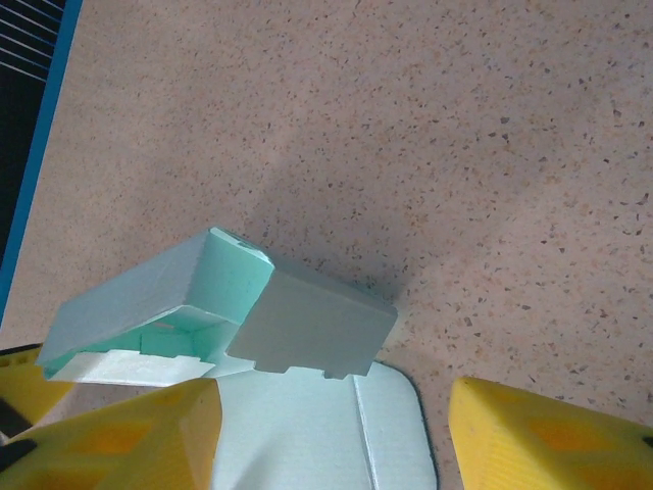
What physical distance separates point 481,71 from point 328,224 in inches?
4.89

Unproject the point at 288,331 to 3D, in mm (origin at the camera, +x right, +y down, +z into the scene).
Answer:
(-16, 34, 164)

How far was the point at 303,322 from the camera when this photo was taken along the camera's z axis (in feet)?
0.551

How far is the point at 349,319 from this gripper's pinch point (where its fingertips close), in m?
0.096

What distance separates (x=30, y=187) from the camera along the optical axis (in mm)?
612

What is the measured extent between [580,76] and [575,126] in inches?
0.97

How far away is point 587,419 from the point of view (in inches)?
2.72

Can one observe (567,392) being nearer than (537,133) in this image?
Yes

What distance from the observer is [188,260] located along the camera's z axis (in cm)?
16.9

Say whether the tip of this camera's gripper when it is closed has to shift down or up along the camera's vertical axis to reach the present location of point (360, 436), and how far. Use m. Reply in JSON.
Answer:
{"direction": "down", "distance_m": 0.073}

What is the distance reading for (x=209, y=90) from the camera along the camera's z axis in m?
0.354

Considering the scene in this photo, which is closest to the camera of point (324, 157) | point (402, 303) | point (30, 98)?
point (402, 303)

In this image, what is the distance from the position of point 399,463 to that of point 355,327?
0.275 feet

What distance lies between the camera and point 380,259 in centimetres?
23.7

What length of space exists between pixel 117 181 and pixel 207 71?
0.160 m

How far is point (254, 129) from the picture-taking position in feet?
1.030

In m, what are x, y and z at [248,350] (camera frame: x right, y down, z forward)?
(-0.031, 0.039, 0.154)

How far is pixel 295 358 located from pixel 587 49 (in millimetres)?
199

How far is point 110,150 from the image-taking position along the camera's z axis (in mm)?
445

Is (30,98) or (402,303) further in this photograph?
(30,98)

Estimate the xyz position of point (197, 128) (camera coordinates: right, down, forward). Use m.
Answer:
(-0.117, -0.108, 0.357)

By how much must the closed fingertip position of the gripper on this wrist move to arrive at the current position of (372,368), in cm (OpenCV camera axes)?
(2.4, 3.3, 13.6)

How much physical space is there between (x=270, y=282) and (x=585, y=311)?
0.139 m

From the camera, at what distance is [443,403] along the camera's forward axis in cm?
20.5

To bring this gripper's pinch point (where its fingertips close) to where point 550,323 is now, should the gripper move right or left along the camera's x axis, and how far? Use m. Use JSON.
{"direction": "right", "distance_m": 0.101}

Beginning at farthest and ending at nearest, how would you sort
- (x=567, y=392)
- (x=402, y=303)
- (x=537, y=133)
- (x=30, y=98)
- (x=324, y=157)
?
(x=30, y=98) → (x=324, y=157) → (x=402, y=303) → (x=537, y=133) → (x=567, y=392)
